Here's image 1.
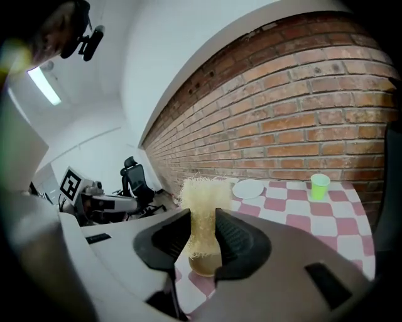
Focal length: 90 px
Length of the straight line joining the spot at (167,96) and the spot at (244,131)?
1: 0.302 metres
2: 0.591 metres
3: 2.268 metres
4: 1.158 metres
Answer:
2
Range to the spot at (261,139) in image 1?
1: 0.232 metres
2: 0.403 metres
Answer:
2
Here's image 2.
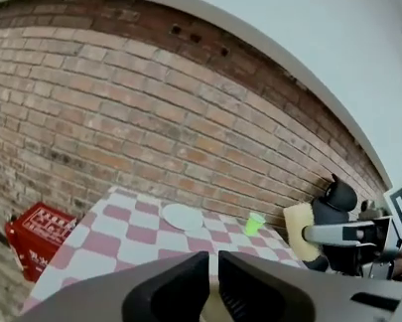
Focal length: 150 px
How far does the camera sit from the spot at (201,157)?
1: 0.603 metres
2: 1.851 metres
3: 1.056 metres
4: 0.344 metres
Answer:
1
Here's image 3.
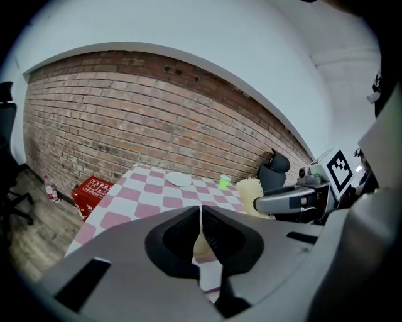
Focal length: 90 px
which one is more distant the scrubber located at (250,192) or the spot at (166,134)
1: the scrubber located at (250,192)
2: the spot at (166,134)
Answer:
2
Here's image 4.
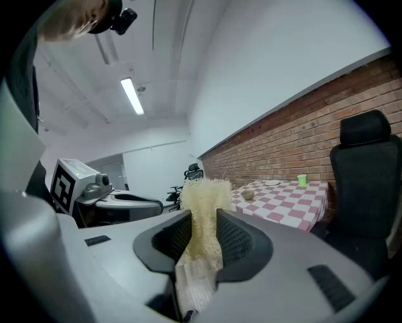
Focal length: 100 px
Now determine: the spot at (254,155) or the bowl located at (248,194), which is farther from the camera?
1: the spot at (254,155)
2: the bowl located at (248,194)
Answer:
1
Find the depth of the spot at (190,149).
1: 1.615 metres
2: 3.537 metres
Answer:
2
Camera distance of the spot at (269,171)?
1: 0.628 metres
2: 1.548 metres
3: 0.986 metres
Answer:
3
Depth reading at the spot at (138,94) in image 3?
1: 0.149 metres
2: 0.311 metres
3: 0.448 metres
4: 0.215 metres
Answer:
3
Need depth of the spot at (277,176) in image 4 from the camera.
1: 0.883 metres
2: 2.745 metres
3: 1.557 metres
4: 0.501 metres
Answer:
1
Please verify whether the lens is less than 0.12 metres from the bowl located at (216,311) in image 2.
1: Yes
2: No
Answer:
2
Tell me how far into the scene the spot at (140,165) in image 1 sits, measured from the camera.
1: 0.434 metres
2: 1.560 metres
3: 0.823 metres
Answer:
2
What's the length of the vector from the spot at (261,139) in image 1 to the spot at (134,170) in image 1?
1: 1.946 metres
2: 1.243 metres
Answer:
1
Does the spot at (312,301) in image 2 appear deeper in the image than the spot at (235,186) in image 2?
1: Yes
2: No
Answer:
2
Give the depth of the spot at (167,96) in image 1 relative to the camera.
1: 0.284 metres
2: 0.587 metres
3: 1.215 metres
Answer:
2
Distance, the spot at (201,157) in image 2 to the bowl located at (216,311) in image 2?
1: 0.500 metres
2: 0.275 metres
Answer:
1
